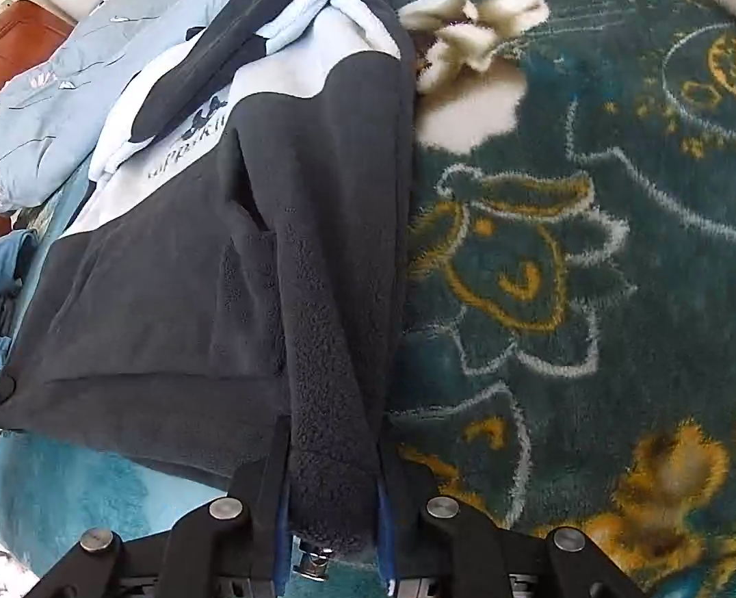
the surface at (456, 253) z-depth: 13.3 cm
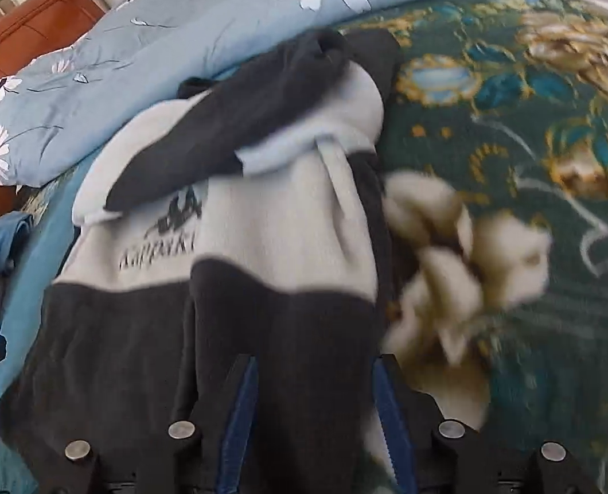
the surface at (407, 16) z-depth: 34.6 cm
